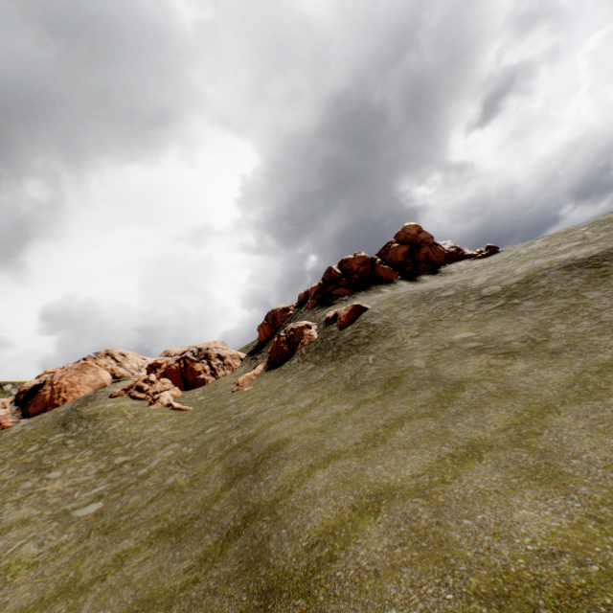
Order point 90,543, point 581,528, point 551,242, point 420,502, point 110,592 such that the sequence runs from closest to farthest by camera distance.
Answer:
point 581,528
point 420,502
point 110,592
point 90,543
point 551,242

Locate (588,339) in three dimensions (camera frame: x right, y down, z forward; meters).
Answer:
(10.97, 1.29, 11.92)

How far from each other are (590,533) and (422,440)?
180 inches

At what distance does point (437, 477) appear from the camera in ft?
24.1

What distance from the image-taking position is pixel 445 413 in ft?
34.5

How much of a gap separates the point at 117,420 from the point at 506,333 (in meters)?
28.7

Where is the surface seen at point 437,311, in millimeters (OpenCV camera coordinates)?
(9018, 363, 21141)

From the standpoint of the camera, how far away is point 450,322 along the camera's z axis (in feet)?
62.2

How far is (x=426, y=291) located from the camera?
25266 millimetres

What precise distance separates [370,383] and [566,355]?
804 cm

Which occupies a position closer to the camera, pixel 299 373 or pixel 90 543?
pixel 90 543

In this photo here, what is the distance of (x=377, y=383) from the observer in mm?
15328

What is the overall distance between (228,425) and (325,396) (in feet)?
21.5

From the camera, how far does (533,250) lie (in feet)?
99.5

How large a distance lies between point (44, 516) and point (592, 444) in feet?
71.9

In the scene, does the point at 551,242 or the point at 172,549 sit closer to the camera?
the point at 172,549

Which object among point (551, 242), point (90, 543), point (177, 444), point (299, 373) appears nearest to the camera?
point (90, 543)

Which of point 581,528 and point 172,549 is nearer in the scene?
point 581,528

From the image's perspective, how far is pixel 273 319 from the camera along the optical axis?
144ft

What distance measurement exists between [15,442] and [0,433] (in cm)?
971

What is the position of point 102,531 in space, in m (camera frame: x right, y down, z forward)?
(-8.31, 9.17, 12.52)

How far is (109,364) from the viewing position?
2368 inches

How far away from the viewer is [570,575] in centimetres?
436
